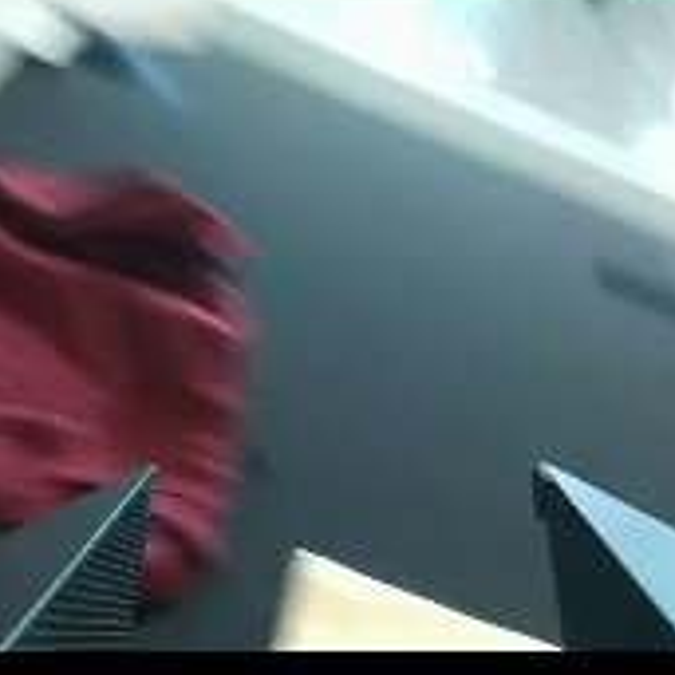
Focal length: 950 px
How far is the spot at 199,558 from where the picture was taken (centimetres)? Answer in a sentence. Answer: The spot at 199,558 lies at roughly 51.2 centimetres from the camera.
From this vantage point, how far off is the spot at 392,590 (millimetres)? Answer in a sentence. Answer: The camera sees the spot at 392,590 at a depth of 536 millimetres.
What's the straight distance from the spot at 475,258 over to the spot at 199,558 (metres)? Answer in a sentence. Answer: The actual distance between the spot at 475,258 and the spot at 199,558 is close to 0.333 metres.
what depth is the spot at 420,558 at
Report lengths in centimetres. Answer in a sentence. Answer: The spot at 420,558 sits 55.6 centimetres from the camera.
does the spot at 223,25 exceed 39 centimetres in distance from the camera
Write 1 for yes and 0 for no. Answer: 1
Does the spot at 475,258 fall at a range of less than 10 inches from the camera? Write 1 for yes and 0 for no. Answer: 0
